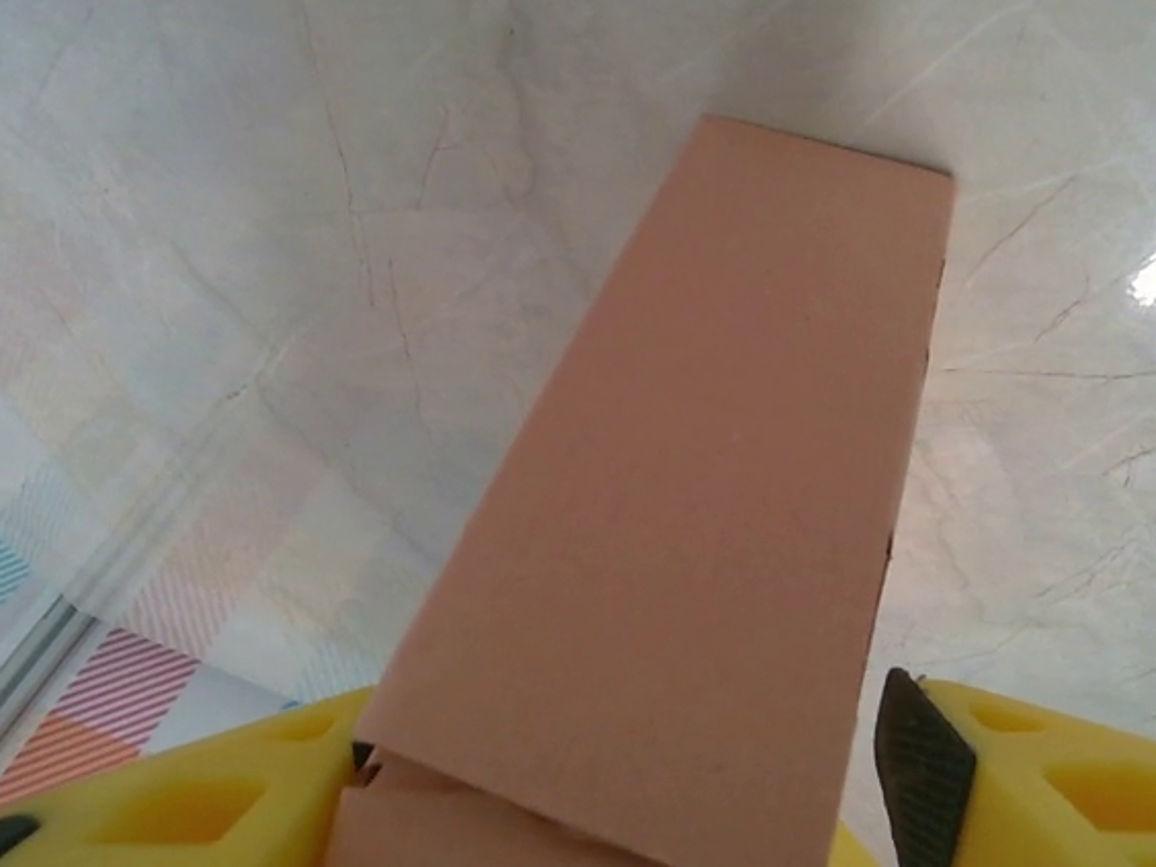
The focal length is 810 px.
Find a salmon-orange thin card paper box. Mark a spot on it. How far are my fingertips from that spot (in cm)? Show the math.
Where the fingertips would meet: at (651, 720), depth ≈ 9.3 cm
Salmon-orange thin card paper box: at (609, 720), depth ≈ 6.9 cm
Ahead = object depth − fingertip depth = 6.9 − 9.3 = -2.4 cm
Right of the fingertips ≈ -0.4 cm
Down from the fingertips ≈ -0.9 cm
Straight-line distance = √(ahead² + right² + down²) = √((-2.4)² + (-0.4)² + (-0.9)²) = 2.6 cm
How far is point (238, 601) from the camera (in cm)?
46.8
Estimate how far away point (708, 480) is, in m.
0.087
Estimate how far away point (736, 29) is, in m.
0.112
